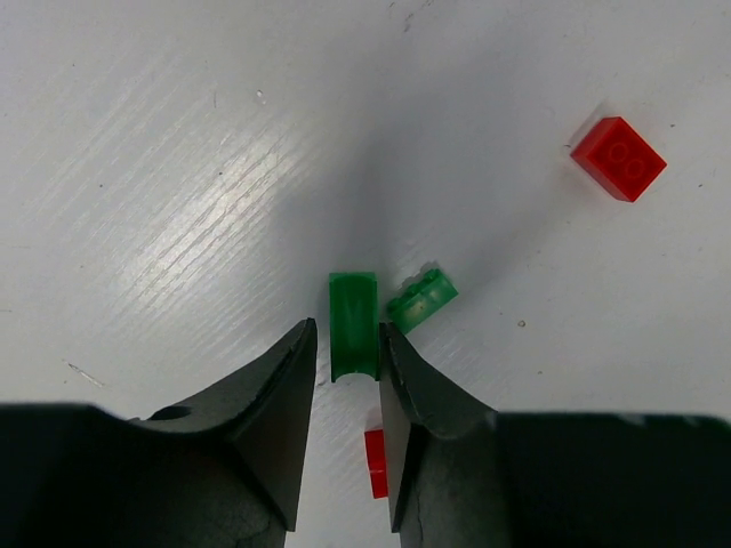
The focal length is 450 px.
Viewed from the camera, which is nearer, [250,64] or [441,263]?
[250,64]

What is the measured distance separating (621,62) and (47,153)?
185mm

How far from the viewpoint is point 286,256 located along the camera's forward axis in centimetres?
15.3

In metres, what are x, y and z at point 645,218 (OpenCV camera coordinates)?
(0.100, -0.021, 0.157)

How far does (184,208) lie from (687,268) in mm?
181

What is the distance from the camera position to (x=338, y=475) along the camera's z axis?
0.590 feet

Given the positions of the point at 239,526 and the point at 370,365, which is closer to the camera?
the point at 239,526

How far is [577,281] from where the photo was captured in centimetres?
16.3

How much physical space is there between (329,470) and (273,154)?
0.12m

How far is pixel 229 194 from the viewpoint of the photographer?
146mm

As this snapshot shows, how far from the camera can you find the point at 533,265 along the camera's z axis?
160mm

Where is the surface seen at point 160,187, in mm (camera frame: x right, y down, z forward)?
(-66, -29, 144)

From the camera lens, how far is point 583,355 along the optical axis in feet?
0.56

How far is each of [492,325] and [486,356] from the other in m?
0.01

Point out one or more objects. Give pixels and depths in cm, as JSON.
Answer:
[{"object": "table", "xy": [173, 172], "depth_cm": 14.3}, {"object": "green brick", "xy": [353, 324], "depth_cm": 14.7}]

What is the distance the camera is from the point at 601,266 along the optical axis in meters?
0.16

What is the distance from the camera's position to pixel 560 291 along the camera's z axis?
16.3 centimetres

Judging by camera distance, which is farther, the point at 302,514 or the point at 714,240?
the point at 302,514
